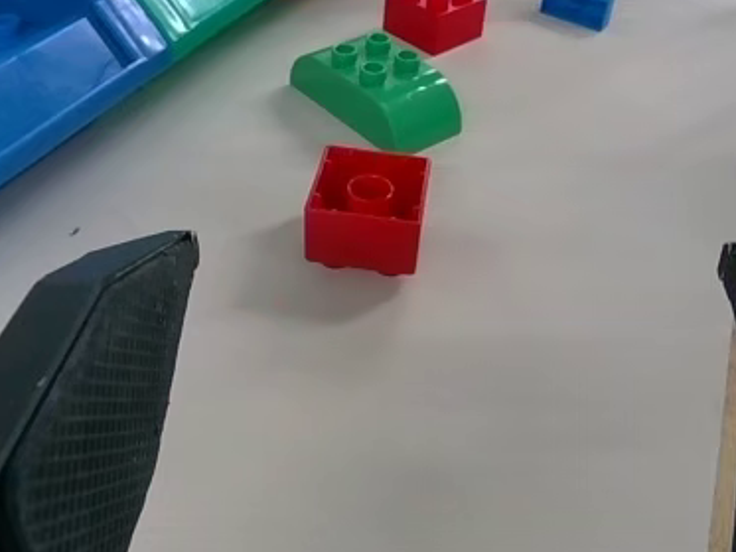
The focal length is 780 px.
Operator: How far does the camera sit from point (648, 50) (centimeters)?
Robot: The depth is 34.1 cm.
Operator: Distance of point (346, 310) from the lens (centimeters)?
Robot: Looks like 21.5 cm.
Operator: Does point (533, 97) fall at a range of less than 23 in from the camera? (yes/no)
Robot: yes
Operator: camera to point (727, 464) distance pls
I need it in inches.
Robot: Maybe 7.2 in.
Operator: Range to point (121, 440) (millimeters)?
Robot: It's 78 mm away.
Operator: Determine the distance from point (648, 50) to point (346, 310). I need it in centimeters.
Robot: I get 21.5 cm.
